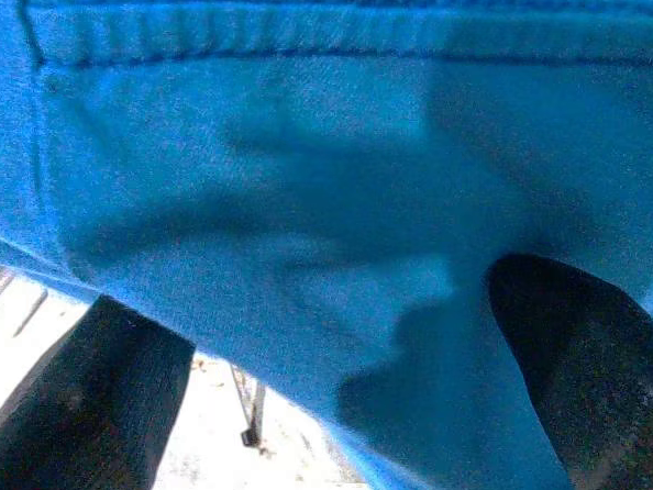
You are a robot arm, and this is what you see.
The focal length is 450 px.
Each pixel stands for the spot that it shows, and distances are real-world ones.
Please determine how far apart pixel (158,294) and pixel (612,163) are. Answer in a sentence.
A string stretched from pixel (158,294) to pixel (612,163) would measure 83 millimetres.
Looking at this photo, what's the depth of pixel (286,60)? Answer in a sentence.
Along the camera's viewing axis, pixel (286,60) is 64 millimetres out.
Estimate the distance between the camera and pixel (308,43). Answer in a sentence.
The distance from the camera to pixel (308,43) is 63 millimetres.
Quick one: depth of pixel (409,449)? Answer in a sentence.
Along the camera's viewing axis, pixel (409,449) is 97 millimetres out.
